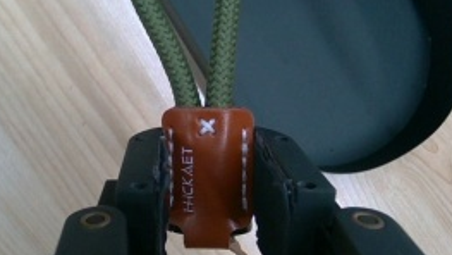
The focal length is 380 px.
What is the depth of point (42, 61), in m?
0.235
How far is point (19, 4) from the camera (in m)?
0.234
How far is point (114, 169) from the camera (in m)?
0.239
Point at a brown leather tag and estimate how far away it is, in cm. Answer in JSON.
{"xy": [208, 133], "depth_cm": 9.0}
